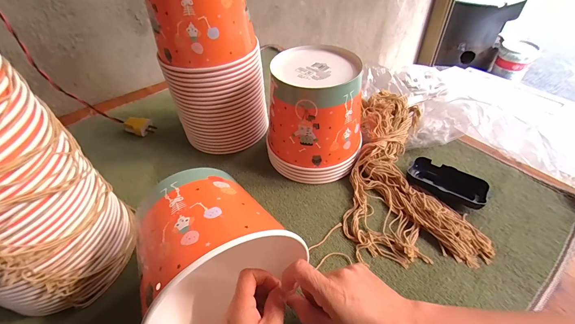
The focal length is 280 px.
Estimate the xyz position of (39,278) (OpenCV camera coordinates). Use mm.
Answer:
(-253, 118, 286)

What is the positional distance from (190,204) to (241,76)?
0.799ft

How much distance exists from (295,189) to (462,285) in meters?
0.252

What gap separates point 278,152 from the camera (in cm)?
45.5

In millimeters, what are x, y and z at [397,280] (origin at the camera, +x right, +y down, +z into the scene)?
(136, 147, 347)

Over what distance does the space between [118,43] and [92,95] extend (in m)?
0.139

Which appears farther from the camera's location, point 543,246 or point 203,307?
point 543,246

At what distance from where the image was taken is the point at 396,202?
41.9 cm

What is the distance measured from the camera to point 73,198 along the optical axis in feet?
0.982

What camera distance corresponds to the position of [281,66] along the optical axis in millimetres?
407

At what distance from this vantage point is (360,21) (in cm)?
110.5

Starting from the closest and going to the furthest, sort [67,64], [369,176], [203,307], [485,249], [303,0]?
1. [203,307]
2. [485,249]
3. [369,176]
4. [67,64]
5. [303,0]

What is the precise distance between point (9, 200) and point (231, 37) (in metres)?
0.311

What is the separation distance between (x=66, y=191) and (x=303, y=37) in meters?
0.868

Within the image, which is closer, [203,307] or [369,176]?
[203,307]

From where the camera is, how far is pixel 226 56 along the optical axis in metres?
0.411

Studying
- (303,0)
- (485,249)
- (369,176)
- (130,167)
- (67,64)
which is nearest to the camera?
(485,249)

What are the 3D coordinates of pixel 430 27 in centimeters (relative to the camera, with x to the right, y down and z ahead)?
(72.8, -68.4, 142.2)

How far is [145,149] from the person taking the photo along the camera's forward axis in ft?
1.755

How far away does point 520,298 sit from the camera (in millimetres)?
327

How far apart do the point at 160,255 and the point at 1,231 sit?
5.71 inches

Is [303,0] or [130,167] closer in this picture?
[130,167]

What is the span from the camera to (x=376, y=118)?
0.483m
